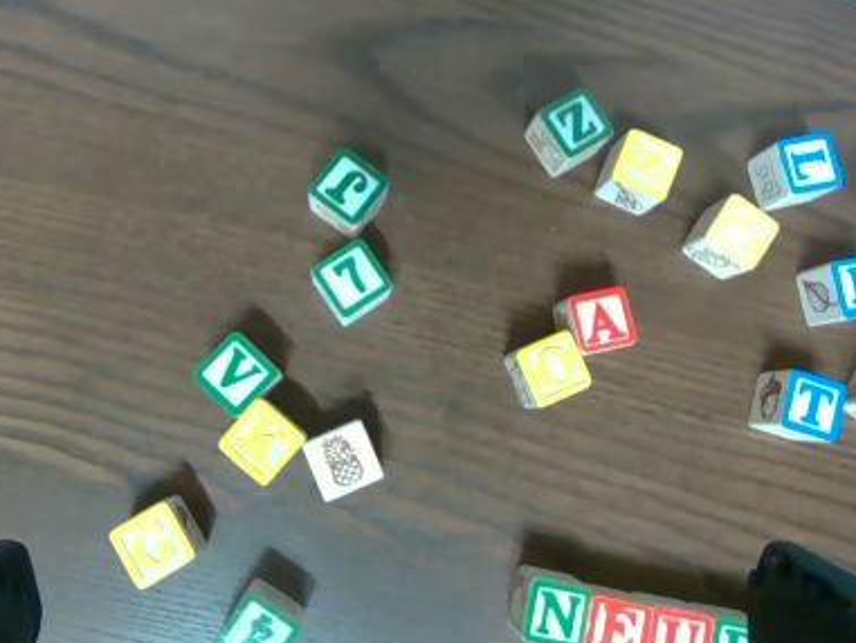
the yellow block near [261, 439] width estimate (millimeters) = 30
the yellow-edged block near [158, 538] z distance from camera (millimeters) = 335
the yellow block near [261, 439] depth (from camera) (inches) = 13.5
